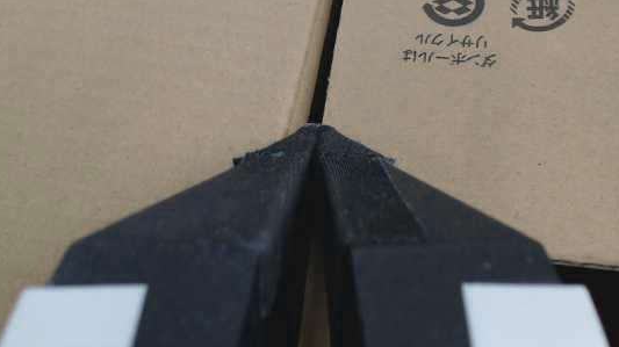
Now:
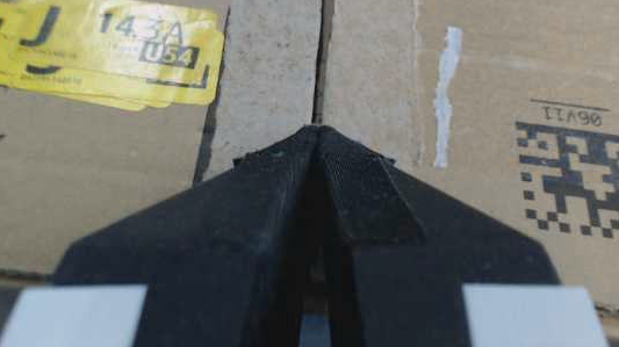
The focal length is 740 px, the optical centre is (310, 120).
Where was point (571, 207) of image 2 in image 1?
out of view
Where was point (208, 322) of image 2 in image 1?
on the gripper
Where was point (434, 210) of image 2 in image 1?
on the gripper
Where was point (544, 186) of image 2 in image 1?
out of view
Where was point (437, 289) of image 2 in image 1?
on the gripper
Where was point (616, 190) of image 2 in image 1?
out of view
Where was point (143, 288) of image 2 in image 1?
on the gripper
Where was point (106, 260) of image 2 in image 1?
on the gripper
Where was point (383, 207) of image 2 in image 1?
on the gripper
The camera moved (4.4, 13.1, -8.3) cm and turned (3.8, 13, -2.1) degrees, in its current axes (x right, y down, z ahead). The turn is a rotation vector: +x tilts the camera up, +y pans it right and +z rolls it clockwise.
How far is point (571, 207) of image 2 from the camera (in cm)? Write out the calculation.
In image 1: out of view, so can't triangulate
Depth by eye ≈ 15.8 cm
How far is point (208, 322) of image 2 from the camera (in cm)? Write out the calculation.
In image 1: it moves with the camera, so can't triangulate
Depth by eye ≈ 6.7 cm
